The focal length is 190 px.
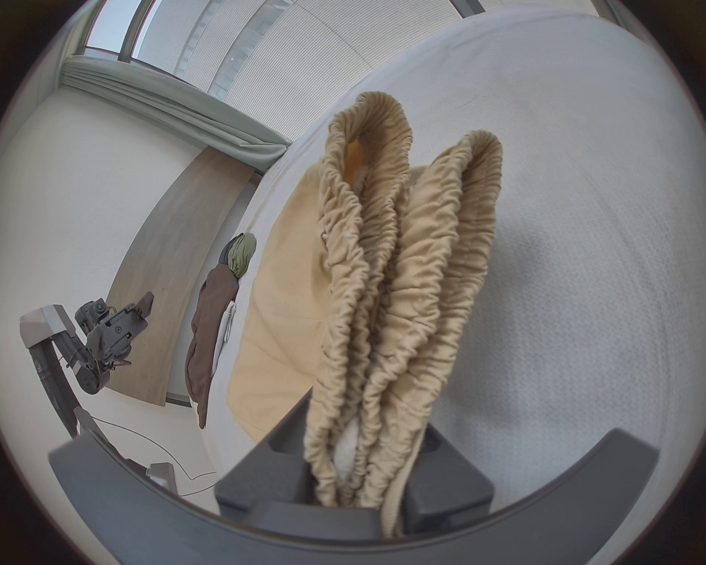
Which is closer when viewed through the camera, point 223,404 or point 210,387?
point 223,404

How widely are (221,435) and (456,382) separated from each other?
356mm

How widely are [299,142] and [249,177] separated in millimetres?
598

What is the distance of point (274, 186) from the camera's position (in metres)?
0.57

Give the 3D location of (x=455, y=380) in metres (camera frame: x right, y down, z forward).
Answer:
(0.043, 0.040, 0.067)

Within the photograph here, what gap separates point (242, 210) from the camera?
1.04m

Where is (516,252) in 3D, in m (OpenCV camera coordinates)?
(0.070, -0.013, 0.065)

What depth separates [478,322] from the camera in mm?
69

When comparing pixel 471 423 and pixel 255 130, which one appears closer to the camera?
pixel 471 423

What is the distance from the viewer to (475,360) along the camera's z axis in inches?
2.54

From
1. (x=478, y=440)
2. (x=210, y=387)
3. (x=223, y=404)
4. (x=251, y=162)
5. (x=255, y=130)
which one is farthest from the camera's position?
(x=251, y=162)

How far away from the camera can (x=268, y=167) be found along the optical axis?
1090 mm

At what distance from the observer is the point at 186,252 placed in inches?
30.30

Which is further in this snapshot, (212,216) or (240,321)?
(212,216)

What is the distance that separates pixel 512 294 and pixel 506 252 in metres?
0.02

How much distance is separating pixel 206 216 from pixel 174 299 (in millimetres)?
484

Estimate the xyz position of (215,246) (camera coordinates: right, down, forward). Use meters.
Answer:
(-0.735, -0.202, 0.892)

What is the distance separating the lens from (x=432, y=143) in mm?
124

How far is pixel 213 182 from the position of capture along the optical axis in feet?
3.03

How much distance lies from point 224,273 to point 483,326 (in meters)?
0.55

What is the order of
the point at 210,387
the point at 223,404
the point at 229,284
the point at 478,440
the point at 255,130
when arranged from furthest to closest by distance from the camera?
the point at 255,130 > the point at 229,284 > the point at 210,387 > the point at 223,404 > the point at 478,440

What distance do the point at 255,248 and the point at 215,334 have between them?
22.2 cm

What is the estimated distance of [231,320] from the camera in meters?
0.37
